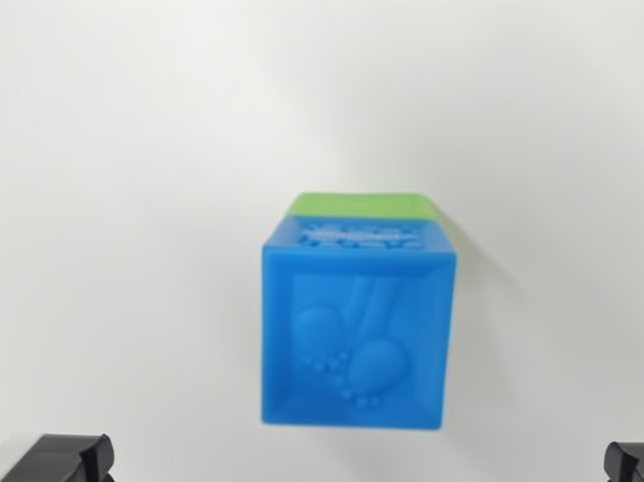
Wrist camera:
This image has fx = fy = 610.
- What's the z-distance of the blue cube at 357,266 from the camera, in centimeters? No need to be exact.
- 17 cm
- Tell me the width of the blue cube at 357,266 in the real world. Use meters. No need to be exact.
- 0.05 m
